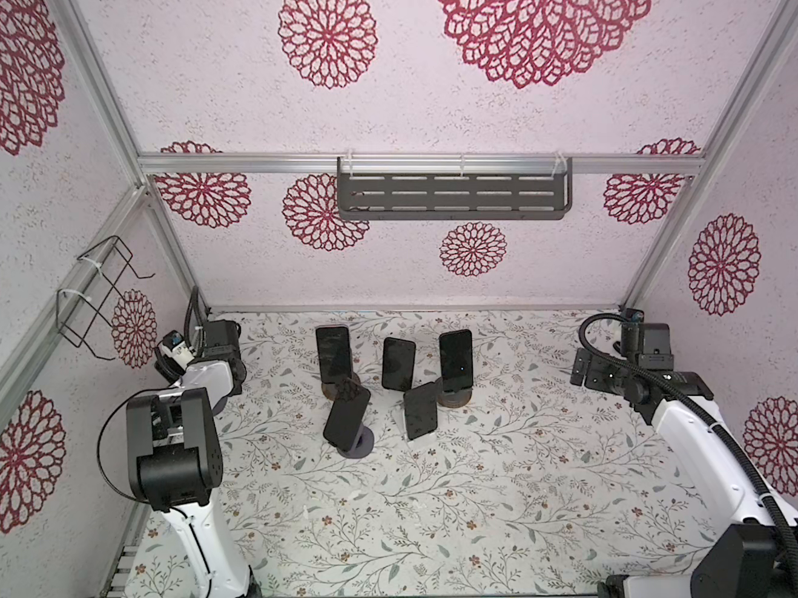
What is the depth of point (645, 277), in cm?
118.3
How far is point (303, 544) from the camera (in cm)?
84.6
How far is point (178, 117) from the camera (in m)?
0.890
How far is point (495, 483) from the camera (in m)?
0.924
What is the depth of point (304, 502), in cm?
89.8
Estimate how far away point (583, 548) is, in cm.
84.5
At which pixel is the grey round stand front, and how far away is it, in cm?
(364, 442), 98.4 cm
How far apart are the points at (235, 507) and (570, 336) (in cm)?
90.1
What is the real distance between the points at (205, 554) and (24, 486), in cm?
33.3
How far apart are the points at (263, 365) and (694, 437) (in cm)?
90.8
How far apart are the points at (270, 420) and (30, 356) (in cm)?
46.7
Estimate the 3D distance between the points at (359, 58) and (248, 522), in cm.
89.0
